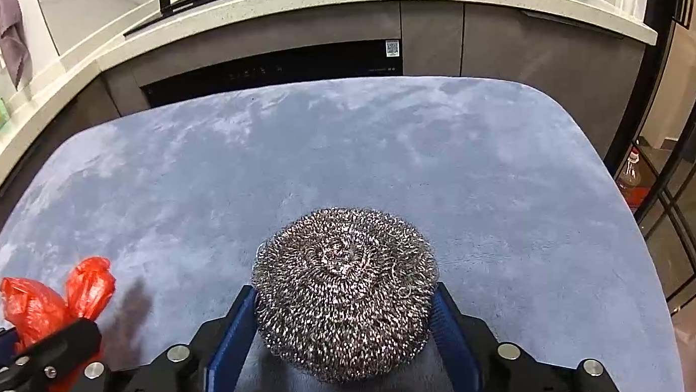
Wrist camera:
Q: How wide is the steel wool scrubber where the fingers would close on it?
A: 0.066 metres
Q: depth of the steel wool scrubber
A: 0.107 metres
